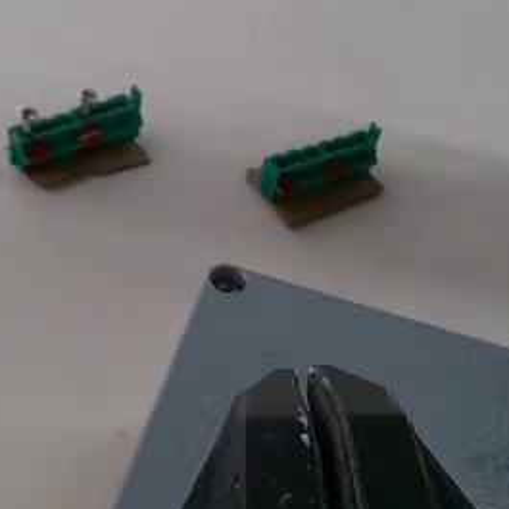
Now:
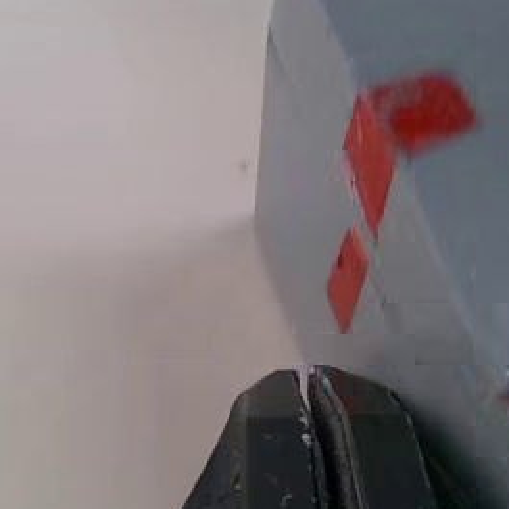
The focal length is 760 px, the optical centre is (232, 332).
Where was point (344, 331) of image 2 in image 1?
out of view
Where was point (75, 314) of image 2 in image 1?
out of view
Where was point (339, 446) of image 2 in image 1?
on the gripper
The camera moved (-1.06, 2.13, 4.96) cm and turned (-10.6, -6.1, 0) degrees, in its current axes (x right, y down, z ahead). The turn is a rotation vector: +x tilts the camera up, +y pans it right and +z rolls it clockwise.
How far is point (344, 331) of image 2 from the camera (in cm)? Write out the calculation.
Same point in image 1: out of view, so can't triangulate
Depth by eye ≈ 8.9 cm
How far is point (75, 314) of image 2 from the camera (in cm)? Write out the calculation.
Same point in image 1: out of view, so can't triangulate
Depth by eye ≈ 11.8 cm
